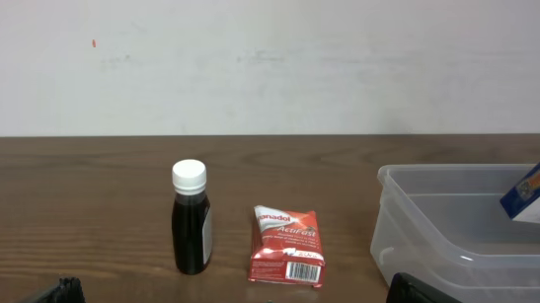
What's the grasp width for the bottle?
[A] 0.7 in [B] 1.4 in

B

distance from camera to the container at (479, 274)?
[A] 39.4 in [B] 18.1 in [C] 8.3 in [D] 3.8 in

C

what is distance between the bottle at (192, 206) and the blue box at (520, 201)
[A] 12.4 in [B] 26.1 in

A

